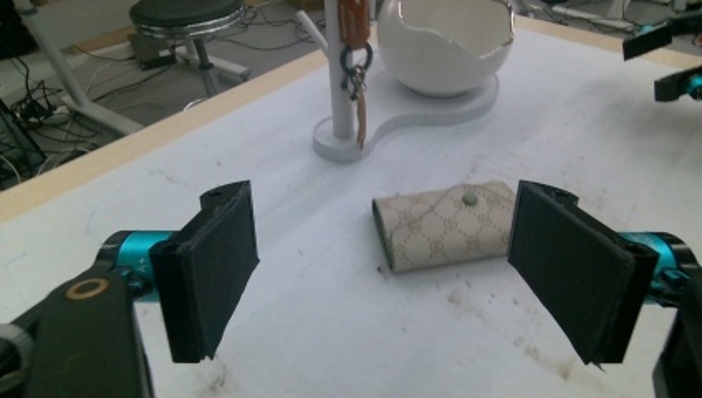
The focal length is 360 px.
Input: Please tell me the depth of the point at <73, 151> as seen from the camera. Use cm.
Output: 134.8 centimetres
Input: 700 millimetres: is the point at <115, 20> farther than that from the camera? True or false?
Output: true
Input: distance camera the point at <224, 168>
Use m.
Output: 0.323 metres
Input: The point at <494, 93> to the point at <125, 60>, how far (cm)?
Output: 209.9 centimetres
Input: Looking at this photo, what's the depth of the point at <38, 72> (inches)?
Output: 60.5 inches
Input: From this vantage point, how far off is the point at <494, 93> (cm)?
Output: 39.2 centimetres
